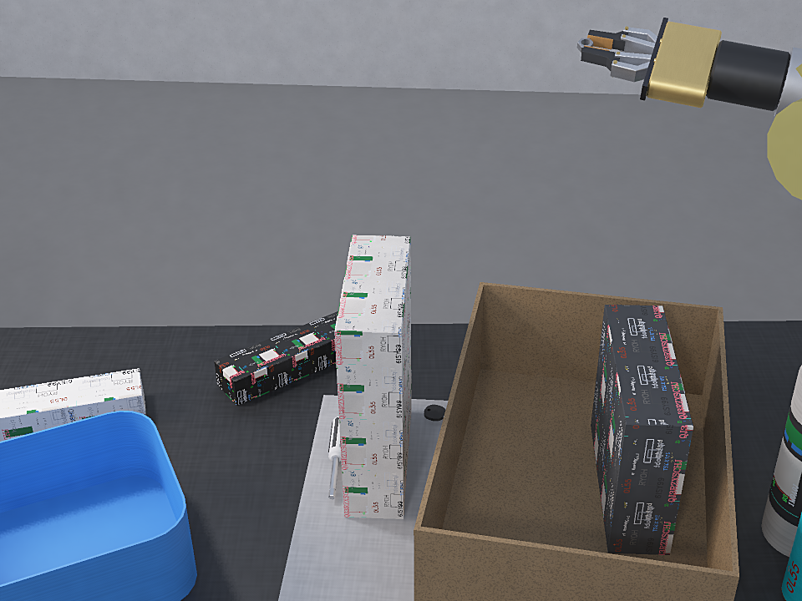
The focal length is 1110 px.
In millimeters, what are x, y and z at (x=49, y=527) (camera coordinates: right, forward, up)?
(-342, 1076, -222)

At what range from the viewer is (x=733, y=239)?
3.287 m

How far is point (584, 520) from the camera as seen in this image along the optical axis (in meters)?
1.078

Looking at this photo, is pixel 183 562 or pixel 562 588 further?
pixel 183 562

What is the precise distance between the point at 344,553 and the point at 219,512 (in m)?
0.138

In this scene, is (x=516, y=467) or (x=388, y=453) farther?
(x=516, y=467)

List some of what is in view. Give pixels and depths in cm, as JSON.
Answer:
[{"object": "box", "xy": [277, 361], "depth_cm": 124.1}]

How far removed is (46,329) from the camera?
135.7 centimetres

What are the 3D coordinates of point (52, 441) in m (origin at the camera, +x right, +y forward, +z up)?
(-0.339, 1.075, -0.137)

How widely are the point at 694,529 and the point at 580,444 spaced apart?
0.510ft

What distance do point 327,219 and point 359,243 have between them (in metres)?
2.335

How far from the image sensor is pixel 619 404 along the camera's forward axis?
3.254 ft

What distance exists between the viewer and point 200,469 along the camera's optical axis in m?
1.147

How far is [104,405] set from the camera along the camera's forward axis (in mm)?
1183

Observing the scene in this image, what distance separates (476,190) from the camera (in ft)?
11.642

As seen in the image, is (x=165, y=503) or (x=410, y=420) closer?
(x=165, y=503)

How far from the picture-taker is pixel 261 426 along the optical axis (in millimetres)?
1204

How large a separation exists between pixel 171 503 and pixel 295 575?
0.151 meters
